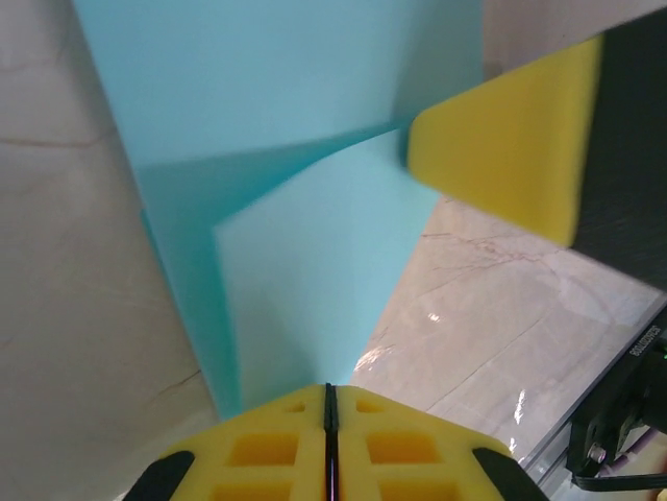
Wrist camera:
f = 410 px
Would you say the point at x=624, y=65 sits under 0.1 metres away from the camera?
Yep
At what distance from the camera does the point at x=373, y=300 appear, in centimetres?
~11.2 centimetres
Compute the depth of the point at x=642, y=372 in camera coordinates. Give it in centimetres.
~29.3 centimetres
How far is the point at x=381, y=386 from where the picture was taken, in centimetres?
~12.8 centimetres
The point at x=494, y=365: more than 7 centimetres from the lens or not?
Yep
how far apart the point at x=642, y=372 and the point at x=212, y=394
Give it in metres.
~0.330 metres
